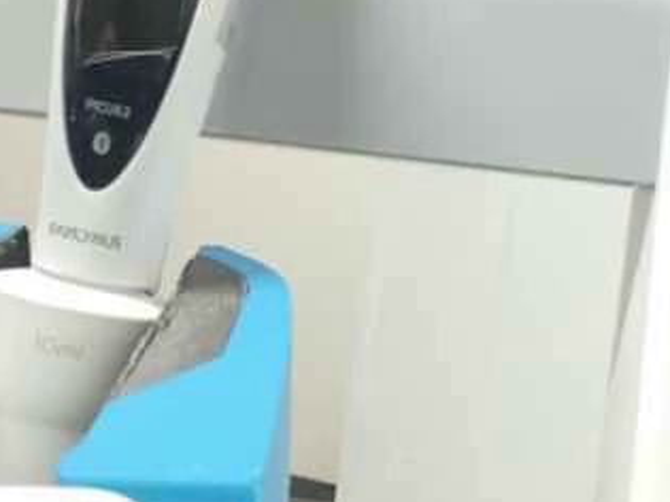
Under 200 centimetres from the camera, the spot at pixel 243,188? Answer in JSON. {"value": true}
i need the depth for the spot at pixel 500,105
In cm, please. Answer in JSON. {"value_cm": 19.1}
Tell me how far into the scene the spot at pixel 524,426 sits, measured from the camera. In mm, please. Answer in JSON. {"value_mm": 329}
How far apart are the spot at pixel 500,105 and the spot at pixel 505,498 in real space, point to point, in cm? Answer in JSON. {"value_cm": 19.4}
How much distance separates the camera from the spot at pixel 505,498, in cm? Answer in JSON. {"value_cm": 34.1}
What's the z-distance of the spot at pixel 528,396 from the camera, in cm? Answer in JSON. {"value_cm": 32.6}
